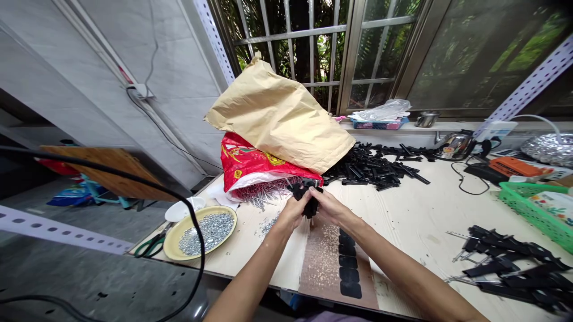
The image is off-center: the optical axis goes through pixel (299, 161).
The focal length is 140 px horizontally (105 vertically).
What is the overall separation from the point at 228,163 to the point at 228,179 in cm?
12.8

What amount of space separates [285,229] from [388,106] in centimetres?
87.9

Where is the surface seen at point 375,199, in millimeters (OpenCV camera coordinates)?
(281, 186, 522)

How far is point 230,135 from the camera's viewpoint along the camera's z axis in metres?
0.78

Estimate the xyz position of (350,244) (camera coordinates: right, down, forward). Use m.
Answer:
(0.132, 0.284, 0.364)

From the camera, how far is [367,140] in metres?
0.87

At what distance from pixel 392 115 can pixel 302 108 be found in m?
0.48

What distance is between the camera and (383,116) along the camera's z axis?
72.3cm

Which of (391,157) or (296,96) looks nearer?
(296,96)

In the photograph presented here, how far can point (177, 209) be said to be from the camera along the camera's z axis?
496mm

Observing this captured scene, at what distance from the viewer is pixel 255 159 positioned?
0.63 m

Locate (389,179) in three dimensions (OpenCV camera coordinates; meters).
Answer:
(0.369, 0.096, 0.576)

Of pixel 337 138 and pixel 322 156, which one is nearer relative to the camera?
pixel 322 156

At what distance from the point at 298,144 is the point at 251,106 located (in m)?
0.32

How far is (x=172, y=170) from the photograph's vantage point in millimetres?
1200

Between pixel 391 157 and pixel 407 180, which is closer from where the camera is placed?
pixel 407 180

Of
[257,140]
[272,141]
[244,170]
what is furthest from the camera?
[257,140]

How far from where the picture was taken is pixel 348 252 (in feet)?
1.15

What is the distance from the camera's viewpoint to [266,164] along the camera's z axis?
0.58 meters

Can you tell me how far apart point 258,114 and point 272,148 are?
22.0cm

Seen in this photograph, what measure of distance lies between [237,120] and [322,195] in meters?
0.61

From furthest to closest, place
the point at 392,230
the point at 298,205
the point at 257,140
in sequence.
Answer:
the point at 257,140
the point at 392,230
the point at 298,205

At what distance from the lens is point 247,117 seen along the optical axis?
2.182ft
